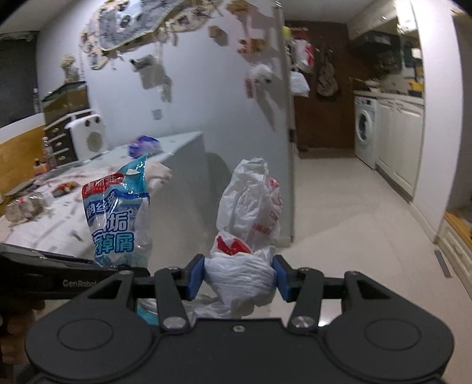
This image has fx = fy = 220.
Input: Which side should I shove the washing machine at pixel (x=366, y=130) from, left or right, so it slides out of the frame across the more distant side edge?
Output: right
Input: Which way must the camera pan, right or left, for the washing machine at pixel (x=366, y=130) to leave the frame without ever passing the middle?
Output: left
Input: Suppose the image is mirrored so that its top and bottom trade places. Is the white heater at pixel (x=88, y=138) then on the left or right side?
Output: left
